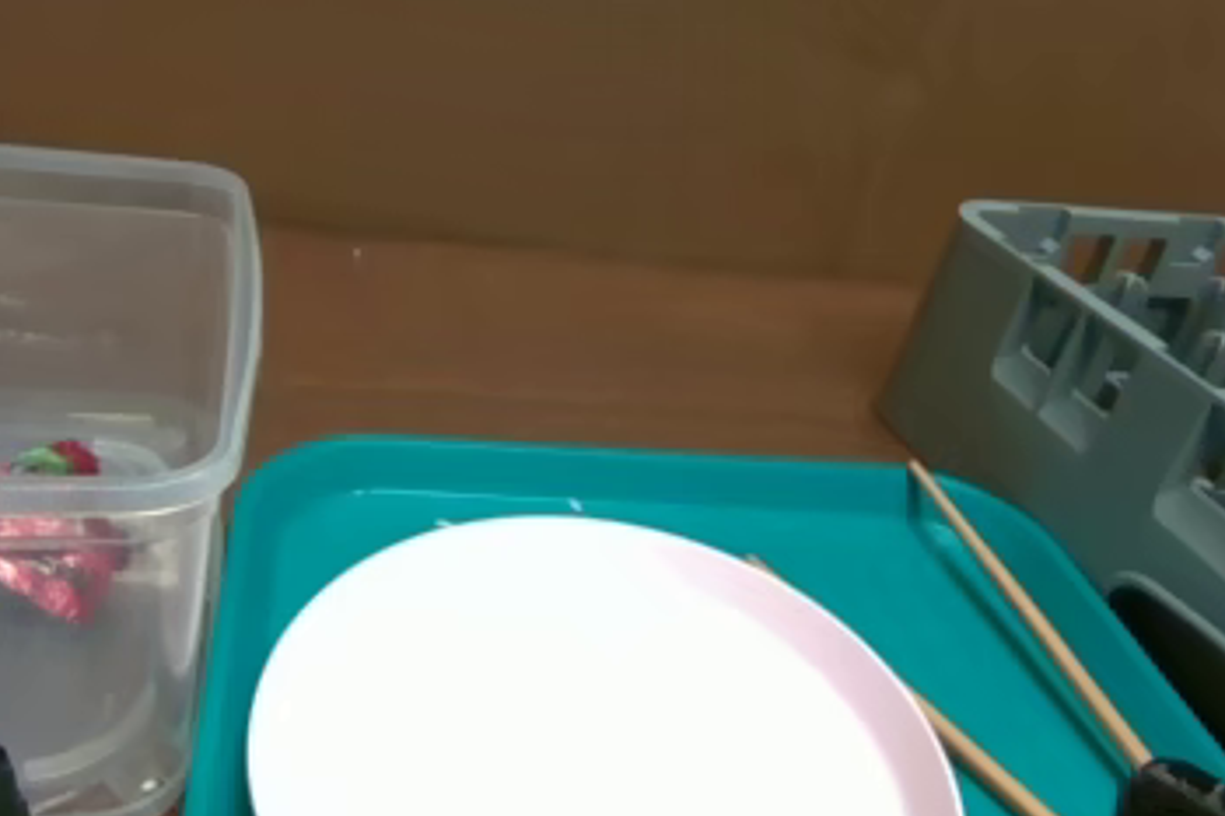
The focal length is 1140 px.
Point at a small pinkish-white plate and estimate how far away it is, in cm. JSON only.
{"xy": [607, 796], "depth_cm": 30.2}
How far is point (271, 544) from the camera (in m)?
0.369
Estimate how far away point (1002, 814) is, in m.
0.326
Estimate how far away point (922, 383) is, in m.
0.507
